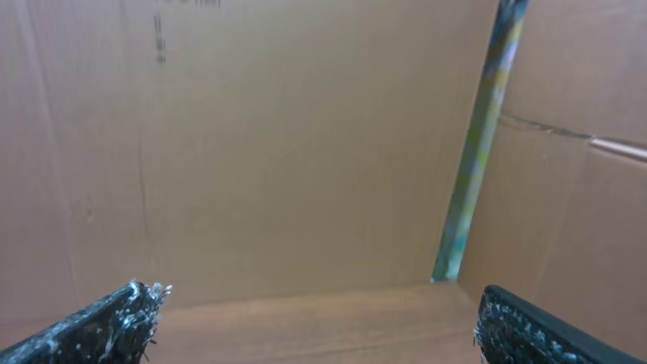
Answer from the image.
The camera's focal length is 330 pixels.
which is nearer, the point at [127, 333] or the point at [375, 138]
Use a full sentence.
In the comparison between the point at [127, 333] and the point at [375, 138], the closer to the camera is the point at [127, 333].
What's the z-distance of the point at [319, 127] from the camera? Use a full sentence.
The point at [319, 127] is at a depth of 65.5 cm.
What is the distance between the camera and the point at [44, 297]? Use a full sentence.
The point at [44, 297] has a depth from the camera of 65.4 cm.
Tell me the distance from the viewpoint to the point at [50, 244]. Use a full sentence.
Along the camera's viewing axis, the point at [50, 244] is 62.2 cm out.
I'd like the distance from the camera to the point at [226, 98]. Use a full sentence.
From where the picture was taken, the point at [226, 98] is about 60.1 cm away.
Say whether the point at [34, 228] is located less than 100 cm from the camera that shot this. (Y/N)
Y
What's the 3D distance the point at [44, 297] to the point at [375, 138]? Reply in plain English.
Straight-line distance, the point at [44, 297] to the point at [375, 138]: 74.5 cm.
